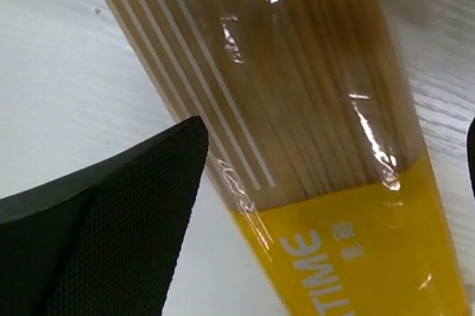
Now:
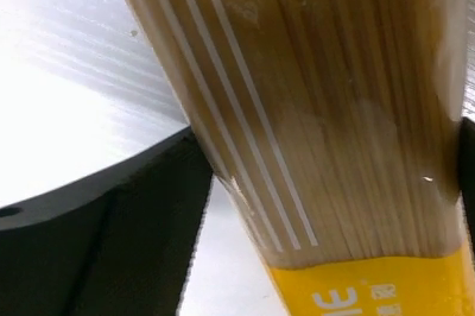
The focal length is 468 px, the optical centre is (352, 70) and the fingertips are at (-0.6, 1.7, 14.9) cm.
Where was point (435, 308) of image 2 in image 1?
[394, 242]
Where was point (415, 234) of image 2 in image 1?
[359, 161]
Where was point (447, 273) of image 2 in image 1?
[397, 199]
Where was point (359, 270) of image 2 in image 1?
[316, 209]
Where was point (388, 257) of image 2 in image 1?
[341, 191]
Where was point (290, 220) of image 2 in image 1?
[247, 159]
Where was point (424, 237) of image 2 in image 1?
[369, 162]
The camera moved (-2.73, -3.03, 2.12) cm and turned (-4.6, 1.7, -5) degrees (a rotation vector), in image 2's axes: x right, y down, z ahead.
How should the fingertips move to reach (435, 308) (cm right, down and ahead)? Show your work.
Match in image 1: (394, 242)
Lens distortion: small
With the camera's turn undone = (394, 242) rotated by (4.6, -1.7, 5) degrees = (366, 203)
Parallax in y = 203 - 308 = -105 px
Pixels from centre = 203 - 70 = 133 px
Depth = (focal length * move down - pixels from centre * move ahead) / parallax = (468 * (-3.03) - 133 * 2.12) / (-105) = (-1418.04 - 281.96) / (-105) = -1700 / (-105) = 16.2 cm
Right of the camera = (x - centre x) * depth / focal length = (435 - 352) * 16.2 / 468 = 2.9 cm
Down from the camera = (y - centre y) * depth / focal length = (308 - 70) * 16.2 / 468 = 8.2 cm
Offset = (right, down, depth) - fingertips = (2.9, 8.2, 16.2) - (-0.6, 1.7, 14.9) = (3.5, 6.5, 1.3) cm
Between the fingers? no
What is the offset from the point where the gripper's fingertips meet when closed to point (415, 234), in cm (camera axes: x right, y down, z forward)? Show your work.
Match in image 1: (359, 161)
Lens distortion: small
With the camera's turn undone = (359, 161) rotated by (4.6, -1.7, 5) degrees = (339, 122)
Parallax in y = 122 - 234 = -112 px
Pixels from centre = 122 - 70 = 52 px
Depth = (focal length * move down - pixels from centre * move ahead) / parallax = (468 * (-3.03) - 52 * 2.12) / (-112) = (-1418.04 - 110.24) / (-112) = -1528.28 / (-112) = 13.6 cm
Right of the camera = (x - centre x) * depth / focal length = (415 - 352) * 13.6 / 468 = 1.8 cm
Down from the camera = (y - centre y) * depth / focal length = (234 - 70) * 13.6 / 468 = 4.8 cm
Offset = (right, down, depth) - fingertips = (1.8, 4.8, 13.6) - (-0.6, 1.7, 14.9) = (2.4, 3.1, -1.3) cm
Between the fingers? maybe
